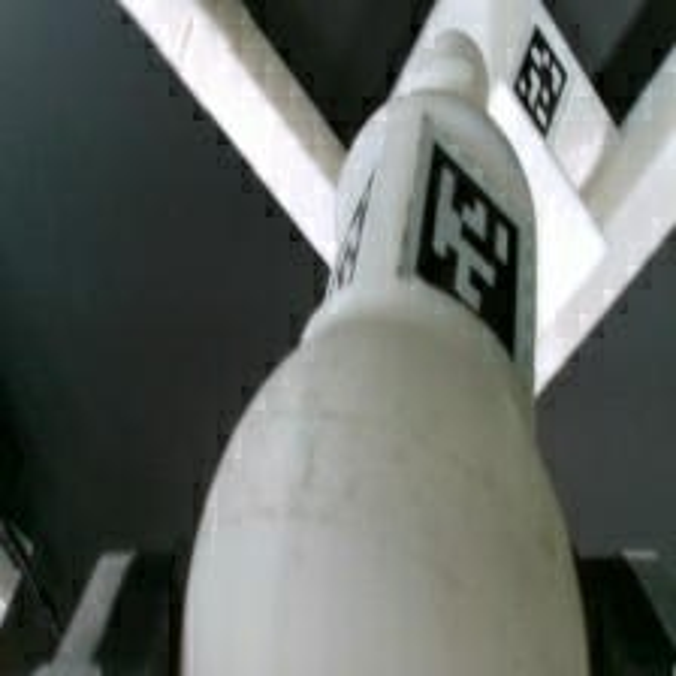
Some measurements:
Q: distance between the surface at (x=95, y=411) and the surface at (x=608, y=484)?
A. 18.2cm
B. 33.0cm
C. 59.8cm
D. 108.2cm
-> B.
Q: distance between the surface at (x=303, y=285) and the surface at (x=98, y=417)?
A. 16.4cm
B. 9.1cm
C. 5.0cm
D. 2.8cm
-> A.
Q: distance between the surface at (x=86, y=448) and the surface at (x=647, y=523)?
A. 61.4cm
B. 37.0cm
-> B.
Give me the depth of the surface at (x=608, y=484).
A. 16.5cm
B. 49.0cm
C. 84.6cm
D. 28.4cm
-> D.
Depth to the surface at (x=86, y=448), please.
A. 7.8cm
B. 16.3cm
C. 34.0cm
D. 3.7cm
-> C.
